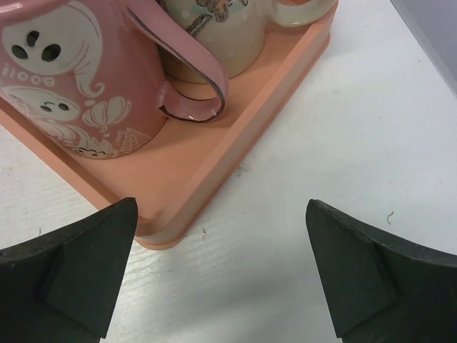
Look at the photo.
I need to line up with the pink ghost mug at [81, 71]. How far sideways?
About 6.0 cm to the left, I think.
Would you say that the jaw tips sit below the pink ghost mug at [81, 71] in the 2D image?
Yep.
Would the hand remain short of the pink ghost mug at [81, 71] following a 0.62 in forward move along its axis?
yep
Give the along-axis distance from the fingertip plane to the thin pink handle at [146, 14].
Approximately 4.7 cm.
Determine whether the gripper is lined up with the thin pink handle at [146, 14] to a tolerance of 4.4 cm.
nope
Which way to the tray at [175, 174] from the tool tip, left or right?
Left!
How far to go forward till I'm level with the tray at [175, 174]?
Around 3.8 cm forward.
